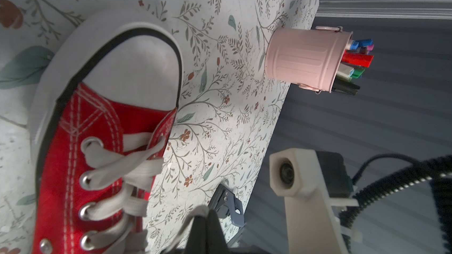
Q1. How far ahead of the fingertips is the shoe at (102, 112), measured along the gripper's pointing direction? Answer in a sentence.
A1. The shoe at (102, 112) lies ahead of the gripper tips, along the gripper axis, by 19 millimeters.

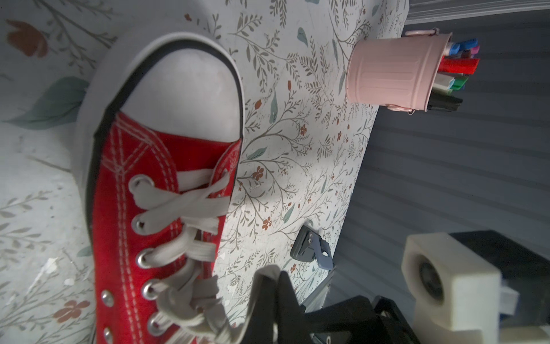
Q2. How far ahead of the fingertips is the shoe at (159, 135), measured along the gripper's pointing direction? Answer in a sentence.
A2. The shoe at (159, 135) lies ahead of the gripper tips, along the gripper axis, by 21 millimeters.

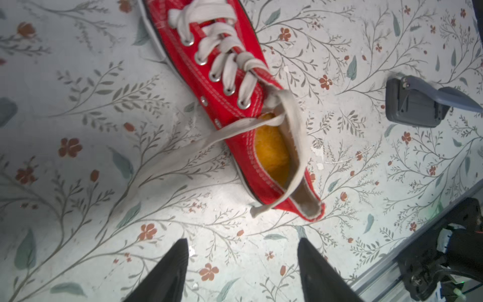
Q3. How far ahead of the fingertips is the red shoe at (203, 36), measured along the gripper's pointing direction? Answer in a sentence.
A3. The red shoe at (203, 36) lies ahead of the gripper tips, along the gripper axis, by 86 millimeters.

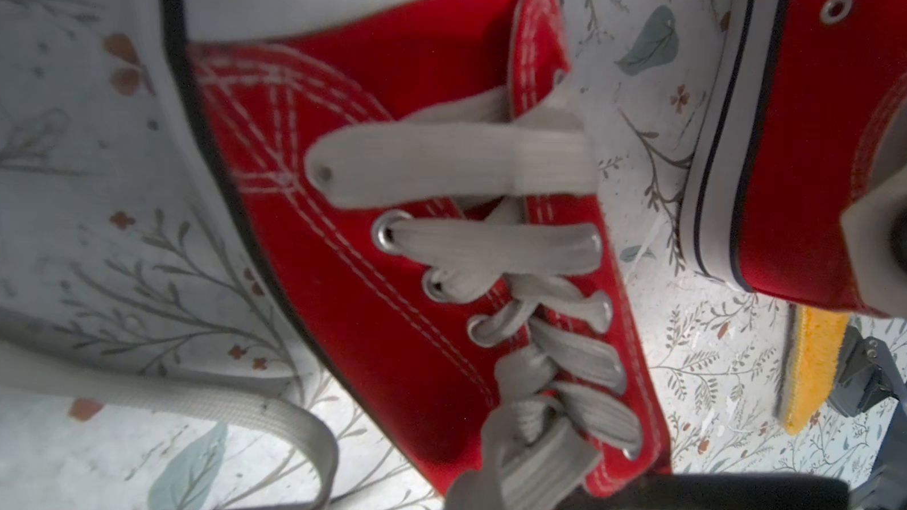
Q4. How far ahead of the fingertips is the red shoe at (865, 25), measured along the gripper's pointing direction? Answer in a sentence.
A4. The red shoe at (865, 25) lies ahead of the gripper tips, along the gripper axis, by 83 millimeters.

